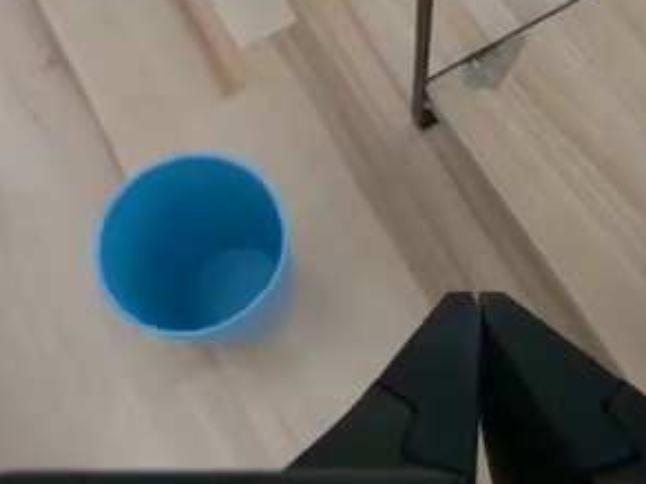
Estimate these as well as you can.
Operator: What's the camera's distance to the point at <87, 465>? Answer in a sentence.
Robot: The depth is 15.2 in.
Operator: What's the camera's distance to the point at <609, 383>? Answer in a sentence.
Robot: The depth is 2.9 in.
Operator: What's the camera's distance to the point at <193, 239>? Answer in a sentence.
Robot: The depth is 15.0 in.
